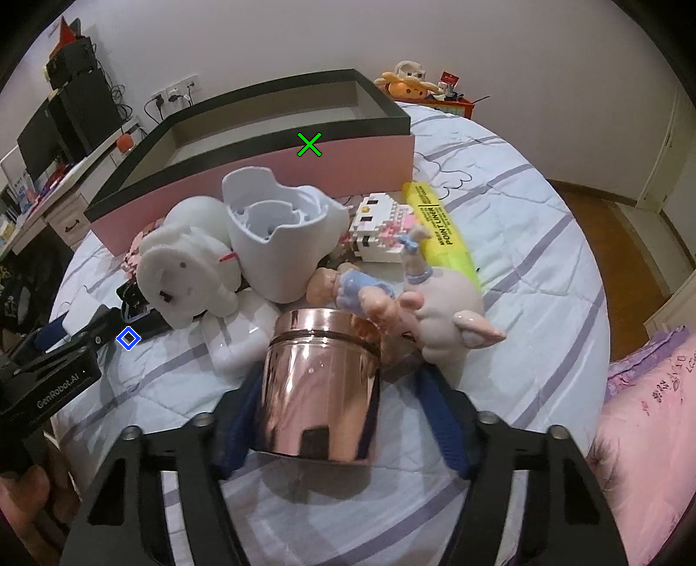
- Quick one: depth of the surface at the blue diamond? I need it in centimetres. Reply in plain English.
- The estimated depth of the surface at the blue diamond from the camera is 13.4 centimeters.
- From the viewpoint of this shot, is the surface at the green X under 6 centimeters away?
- No
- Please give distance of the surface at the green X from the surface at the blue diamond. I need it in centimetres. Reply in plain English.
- The distance of the surface at the green X from the surface at the blue diamond is about 17.4 centimeters.
